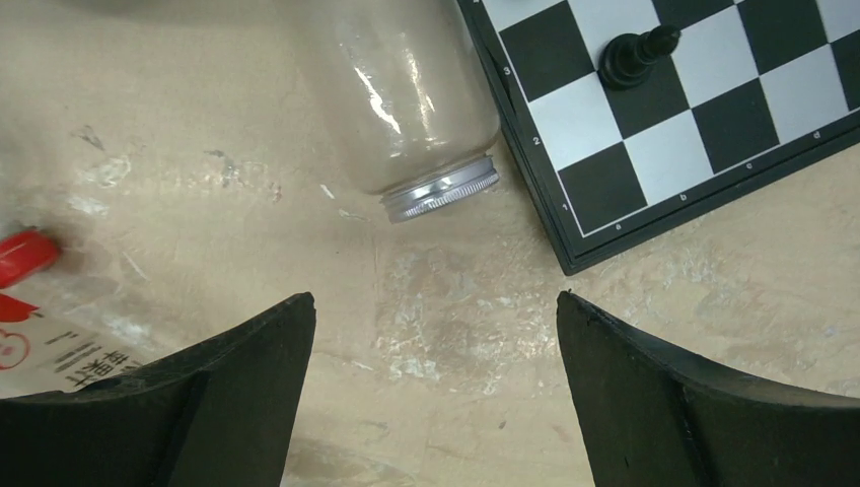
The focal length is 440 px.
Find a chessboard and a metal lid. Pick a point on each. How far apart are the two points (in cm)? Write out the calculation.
Chessboard: pixel (637, 156), depth ≈ 21.4 cm
Metal lid: pixel (413, 202), depth ≈ 17.6 cm
Offset in the image plane ≈ 11.1 cm
Depth offset = 21.4 - 17.6 = 3.8 cm
Total distance = sqrt(offset in the image plane^2 + depth offset^2) = sqrt(11.1^2 + 3.8^2) = 11.7 cm
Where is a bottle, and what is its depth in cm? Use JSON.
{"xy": [386, 53], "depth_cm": 16.4}
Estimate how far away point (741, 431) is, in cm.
6.1
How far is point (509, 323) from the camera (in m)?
0.25
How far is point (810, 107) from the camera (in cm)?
21.2
